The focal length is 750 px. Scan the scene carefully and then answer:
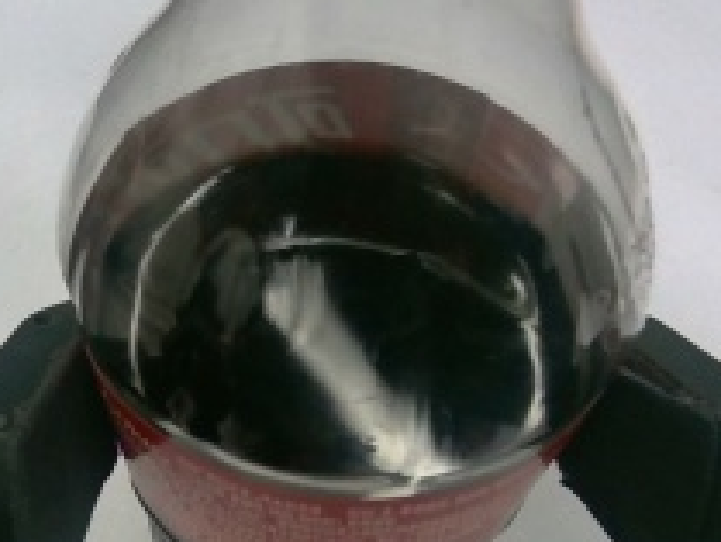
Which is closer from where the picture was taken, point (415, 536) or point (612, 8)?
point (415, 536)

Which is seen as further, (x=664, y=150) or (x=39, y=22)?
(x=39, y=22)

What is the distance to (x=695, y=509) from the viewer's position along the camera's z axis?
78mm

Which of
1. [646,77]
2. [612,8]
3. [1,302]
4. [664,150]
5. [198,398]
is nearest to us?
[198,398]

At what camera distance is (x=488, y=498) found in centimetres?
7.5

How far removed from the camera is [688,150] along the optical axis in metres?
0.28

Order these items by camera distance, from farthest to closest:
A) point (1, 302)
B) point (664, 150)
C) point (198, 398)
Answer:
point (664, 150) → point (1, 302) → point (198, 398)

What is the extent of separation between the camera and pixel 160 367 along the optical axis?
71 millimetres

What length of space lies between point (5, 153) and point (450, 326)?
9.30 inches

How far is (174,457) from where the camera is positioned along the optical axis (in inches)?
2.82

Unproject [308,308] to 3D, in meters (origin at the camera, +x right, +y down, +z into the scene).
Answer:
(-0.005, 0.004, 0.069)

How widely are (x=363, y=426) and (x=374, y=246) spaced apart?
0.02 metres

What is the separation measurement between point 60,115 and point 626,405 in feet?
0.80

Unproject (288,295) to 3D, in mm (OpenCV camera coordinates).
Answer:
(-7, 2, 70)

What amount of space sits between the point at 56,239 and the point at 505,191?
0.20 meters

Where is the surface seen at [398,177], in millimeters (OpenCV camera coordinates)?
(3, -9, 72)

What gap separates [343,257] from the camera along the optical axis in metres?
0.07

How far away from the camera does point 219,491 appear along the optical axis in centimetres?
7.1

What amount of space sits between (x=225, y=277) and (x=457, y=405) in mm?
25

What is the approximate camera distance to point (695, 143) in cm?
28.1

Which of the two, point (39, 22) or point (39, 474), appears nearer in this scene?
point (39, 474)

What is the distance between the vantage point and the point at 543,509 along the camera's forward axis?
7.57 inches
